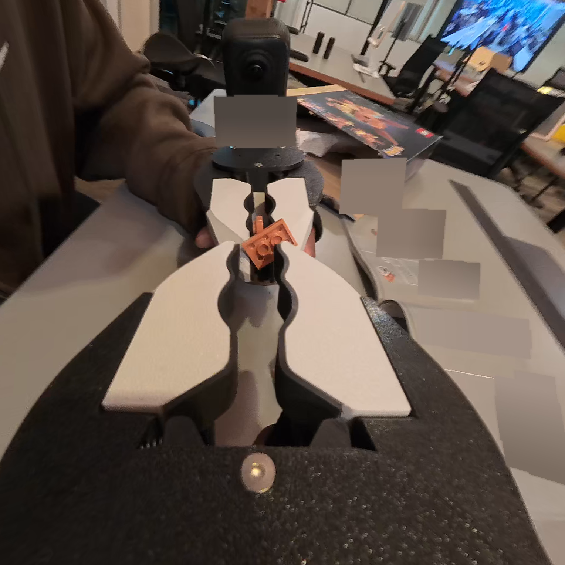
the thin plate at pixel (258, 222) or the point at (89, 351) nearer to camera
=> The point at (89, 351) is closer to the camera.
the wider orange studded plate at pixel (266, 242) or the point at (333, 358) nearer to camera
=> The point at (333, 358) is closer to the camera.
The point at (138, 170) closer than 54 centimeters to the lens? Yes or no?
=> Yes.
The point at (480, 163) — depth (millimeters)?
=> It's roughly 2116 millimeters from the lens.
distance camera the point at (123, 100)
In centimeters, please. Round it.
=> It's about 31 centimeters away.
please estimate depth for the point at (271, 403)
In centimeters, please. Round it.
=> The depth is 23 centimeters.
